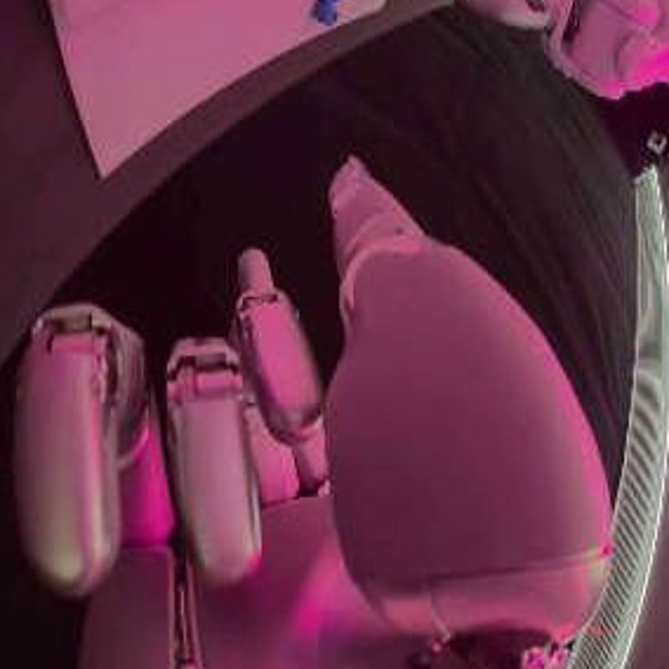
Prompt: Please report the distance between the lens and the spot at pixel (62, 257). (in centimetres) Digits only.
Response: 20.5

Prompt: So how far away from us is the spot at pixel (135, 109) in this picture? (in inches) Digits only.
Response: 6.8

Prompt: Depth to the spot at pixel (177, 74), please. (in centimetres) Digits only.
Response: 18.2

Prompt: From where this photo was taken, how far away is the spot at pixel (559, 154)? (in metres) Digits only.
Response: 1.167

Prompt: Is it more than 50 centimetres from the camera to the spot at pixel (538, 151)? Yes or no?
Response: Yes.

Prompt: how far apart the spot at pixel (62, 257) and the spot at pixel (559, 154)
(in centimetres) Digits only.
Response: 172.3

